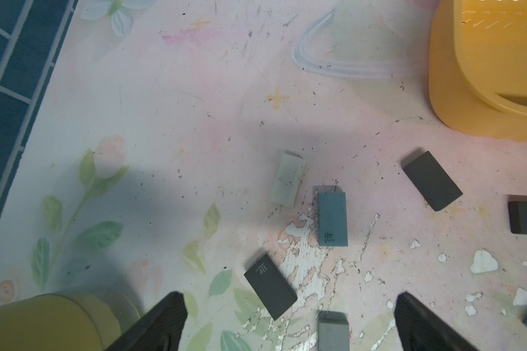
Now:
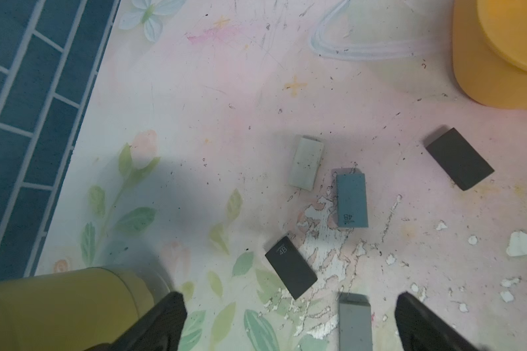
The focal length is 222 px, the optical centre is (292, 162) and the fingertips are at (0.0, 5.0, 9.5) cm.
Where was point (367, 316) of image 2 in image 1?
[346, 333]
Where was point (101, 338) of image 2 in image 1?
out of view
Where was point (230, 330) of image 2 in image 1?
out of view
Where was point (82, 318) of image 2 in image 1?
out of view
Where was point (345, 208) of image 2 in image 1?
[326, 226]
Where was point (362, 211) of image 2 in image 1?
[342, 230]
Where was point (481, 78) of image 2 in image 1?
[453, 107]
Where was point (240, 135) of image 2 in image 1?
[219, 147]
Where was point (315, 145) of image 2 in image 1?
[297, 162]
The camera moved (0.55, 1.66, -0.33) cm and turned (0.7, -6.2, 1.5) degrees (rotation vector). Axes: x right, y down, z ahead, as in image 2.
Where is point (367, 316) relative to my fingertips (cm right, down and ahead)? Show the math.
In image 1: (346, 333)
Lens distortion: small
Without the rotation = (346, 333) rotated by (-0.7, 6.2, -1.5) degrees = (378, 342)
Disparity in y = 342 - 316 = 26 px
Pixels from centre = 342 - 162 = 180 px
Depth = (focal length * move down - pixels from centre * move ahead) / disparity = (222 * 1.66 - 180 * (-0.33)) / 26 = (368.52 - (-59.4)) / 26 = 427.92 / 26 = 16.5 cm
Right of the camera ~ 5.6 cm
Down from the camera ~ 10.6 cm
Offset = (right, down, depth) - fingertips = (5.6, 10.6, 16.5) - (0.0, 5.0, 9.5) = (5.6, 5.6, 7.0) cm
Between the fingers? no
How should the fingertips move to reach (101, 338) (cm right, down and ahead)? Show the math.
In image 1: out of view, so can't triangulate
Depth by eye ~ 14.6 cm
Right of the camera ~ -12.7 cm
Down from the camera ~ 10.9 cm
Offset = (right, down, depth) - fingertips = (-12.7, 10.9, 14.6) - (0.0, 5.0, 9.5) = (-12.7, 5.9, 5.1) cm
Between the fingers? no
